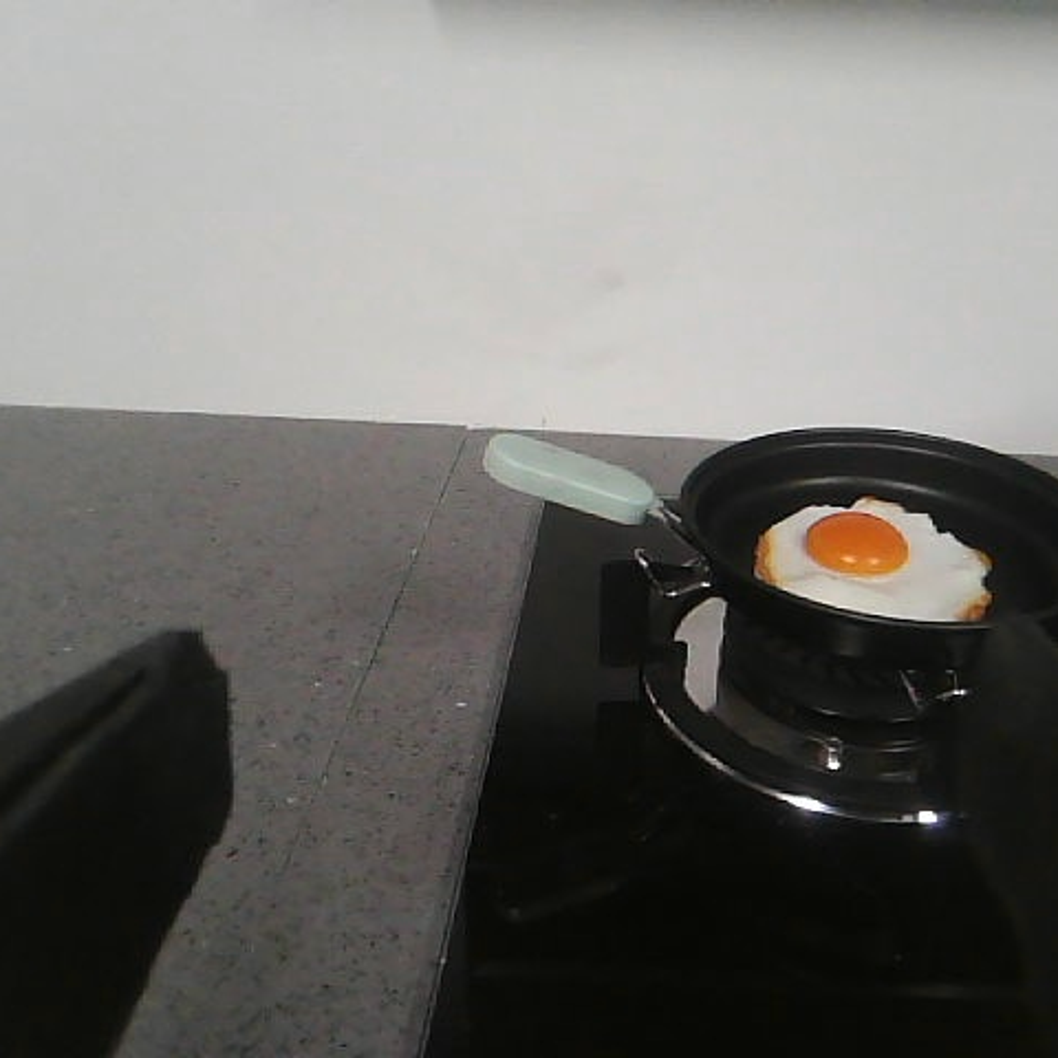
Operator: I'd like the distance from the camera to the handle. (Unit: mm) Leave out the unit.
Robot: 391
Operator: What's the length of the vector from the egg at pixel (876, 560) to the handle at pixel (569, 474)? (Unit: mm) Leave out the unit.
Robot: 123
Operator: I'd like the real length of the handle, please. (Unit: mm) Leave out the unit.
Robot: 67
